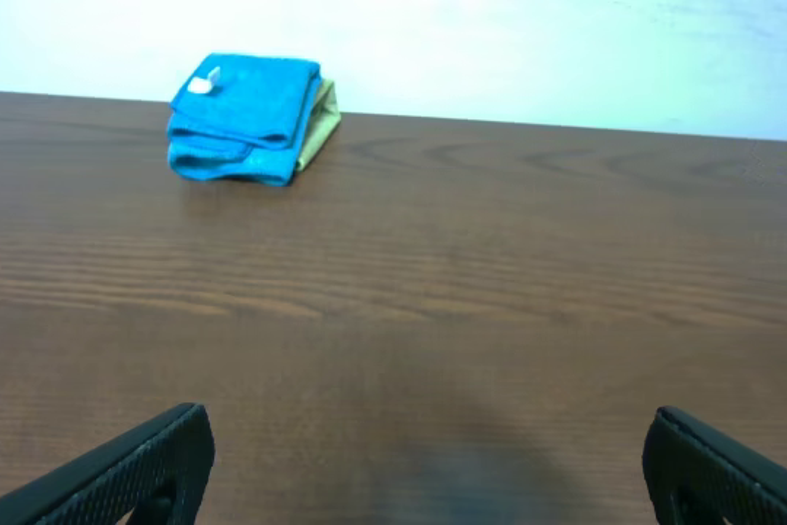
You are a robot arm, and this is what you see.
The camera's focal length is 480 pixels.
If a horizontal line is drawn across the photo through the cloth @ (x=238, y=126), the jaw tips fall below it.
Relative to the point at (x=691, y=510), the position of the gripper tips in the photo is higher.
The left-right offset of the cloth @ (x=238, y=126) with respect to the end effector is 171 mm to the left.
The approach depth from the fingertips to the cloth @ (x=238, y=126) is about 371 mm.
